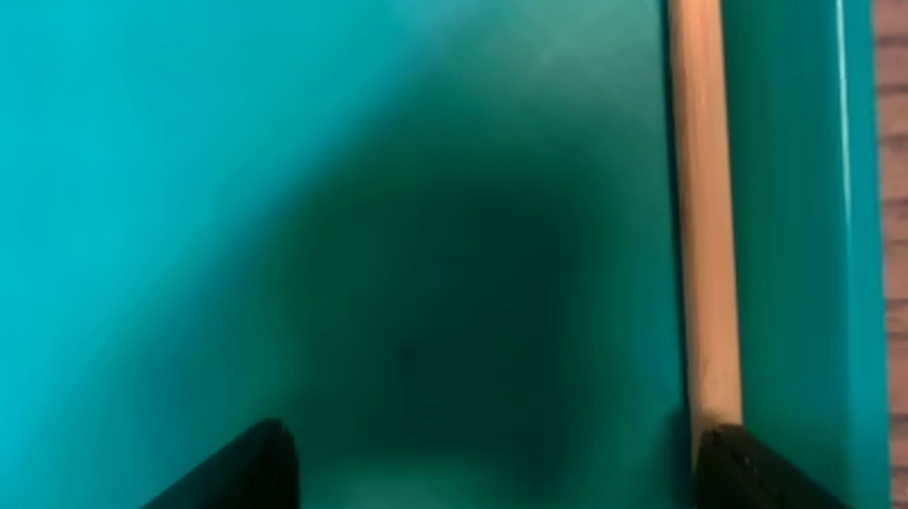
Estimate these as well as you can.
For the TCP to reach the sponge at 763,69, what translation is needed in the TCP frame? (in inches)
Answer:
not found
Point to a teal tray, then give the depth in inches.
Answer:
118,59, 4.2 inches
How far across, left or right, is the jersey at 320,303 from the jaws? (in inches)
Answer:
jersey not found
